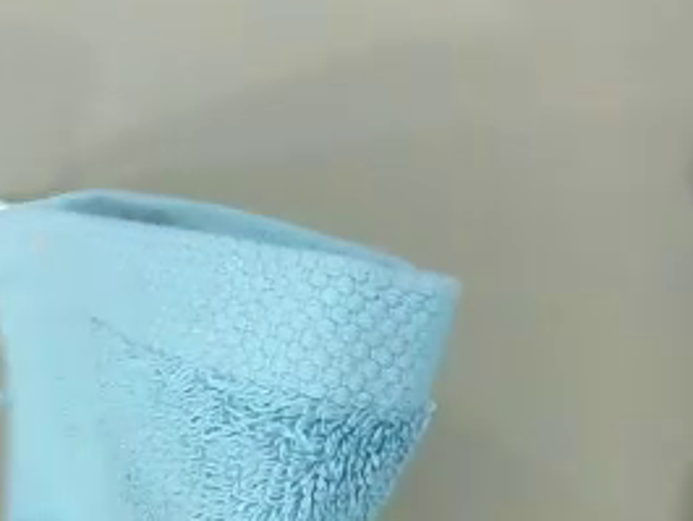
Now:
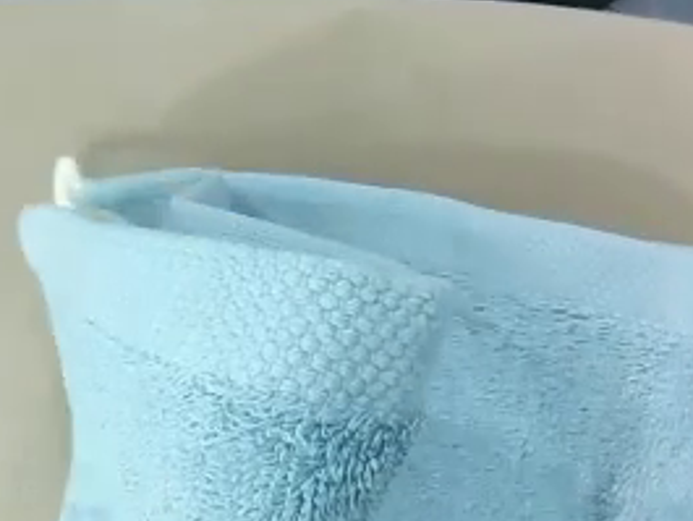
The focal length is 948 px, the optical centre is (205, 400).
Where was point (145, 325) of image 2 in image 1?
moved
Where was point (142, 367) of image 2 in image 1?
moved
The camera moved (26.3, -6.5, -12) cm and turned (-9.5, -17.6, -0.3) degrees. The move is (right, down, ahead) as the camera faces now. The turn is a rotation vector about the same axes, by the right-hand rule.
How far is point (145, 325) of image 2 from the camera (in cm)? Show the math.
Match in image 1: it moved, so can't triangulate
Depth by eye ≈ 13.9 cm
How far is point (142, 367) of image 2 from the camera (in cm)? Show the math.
Match in image 1: it moved, so can't triangulate
Depth by eye ≈ 14.0 cm
